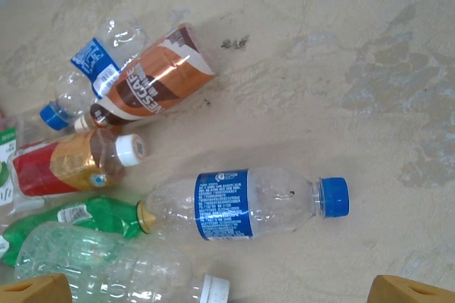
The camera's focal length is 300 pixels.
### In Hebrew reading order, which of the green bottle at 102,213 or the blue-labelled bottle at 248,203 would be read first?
The blue-labelled bottle.

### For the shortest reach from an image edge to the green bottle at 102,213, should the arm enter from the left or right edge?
Left.

